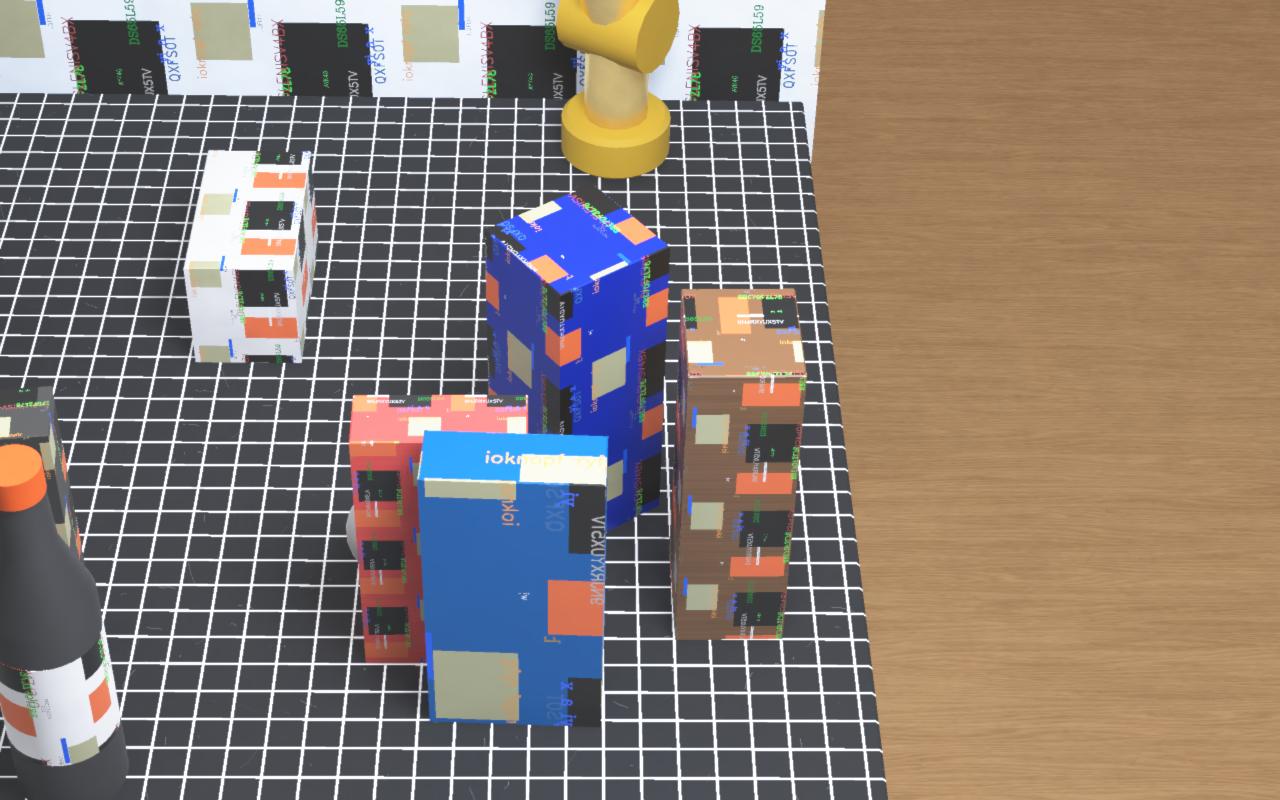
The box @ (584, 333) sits 133 centimeters from the camera.
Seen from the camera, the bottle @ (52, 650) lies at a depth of 120 centimeters.
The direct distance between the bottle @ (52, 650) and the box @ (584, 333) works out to 34 centimeters.
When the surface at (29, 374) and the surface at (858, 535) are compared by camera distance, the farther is the surface at (858, 535).
